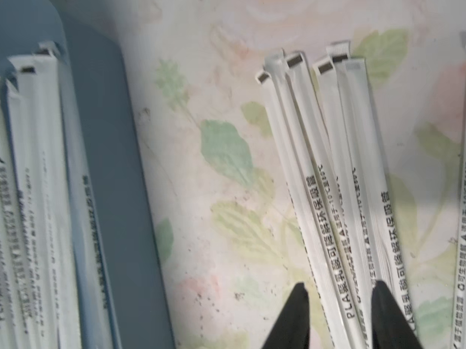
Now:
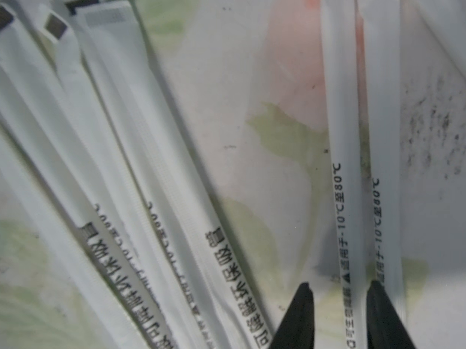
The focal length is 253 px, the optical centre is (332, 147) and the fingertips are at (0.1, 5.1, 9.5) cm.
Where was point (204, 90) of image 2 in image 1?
[392, 110]
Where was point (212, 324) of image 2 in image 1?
[374, 253]
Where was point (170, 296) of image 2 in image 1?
[354, 228]
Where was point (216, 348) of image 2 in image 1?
[375, 269]
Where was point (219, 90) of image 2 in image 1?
[401, 111]
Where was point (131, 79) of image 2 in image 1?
[360, 99]
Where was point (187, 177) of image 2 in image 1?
[377, 157]
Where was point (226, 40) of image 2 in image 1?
[410, 84]
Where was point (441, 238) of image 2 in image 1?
out of view
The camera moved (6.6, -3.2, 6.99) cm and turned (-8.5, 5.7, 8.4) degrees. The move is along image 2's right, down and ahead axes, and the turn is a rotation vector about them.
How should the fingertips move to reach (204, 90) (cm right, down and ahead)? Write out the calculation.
Same point in image 1: (392, 110)
Lens distortion: small
With the camera's turn undone = (392, 110) rotated by (8.5, -5.7, -8.4) degrees = (359, 65)
Shift in x = 359 - 204 = 155 px
Pixels from centre = 359 - 332 = 27 px
Depth = (focal length * move right - pixels from centre * move ahead) / shift = (253 * 6.6 - 27 * 6.99) / 155 = (1669.8 - 188.73) / 155 = 1481.07 / 155 = 9.6 cm
Right of the camera: about -4.9 cm
Down from the camera: about -2.0 cm
Offset = (right, down, depth) - fingertips = (-4.9, -2.0, 9.6) - (0.1, 5.1, 9.5) = (-5.0, -7.1, 0.1) cm
Is that point where the fingertips would close? no
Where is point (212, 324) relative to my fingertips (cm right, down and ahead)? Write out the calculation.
Same point in image 1: (374, 253)
Lens distortion: small
With the camera's turn undone = (374, 253) rotated by (8.5, -5.7, -8.4) degrees = (359, 205)
Shift in x = 359 - 212 = 147 px
Pixels from centre = 359 - 332 = 27 px
Depth = (focal length * move right - pixels from centre * move ahead) / shift = (253 * 6.6 - 27 * 6.99) / 147 = (1669.8 - 188.73) / 147 = 1481.07 / 147 = 10.1 cm
Right of the camera: about -4.8 cm
Down from the camera: about 6.6 cm
Offset = (right, down, depth) - fingertips = (-4.8, 6.6, 10.1) - (0.1, 5.1, 9.5) = (-4.9, 1.5, 0.6) cm
Is that point where the fingertips would close? maybe
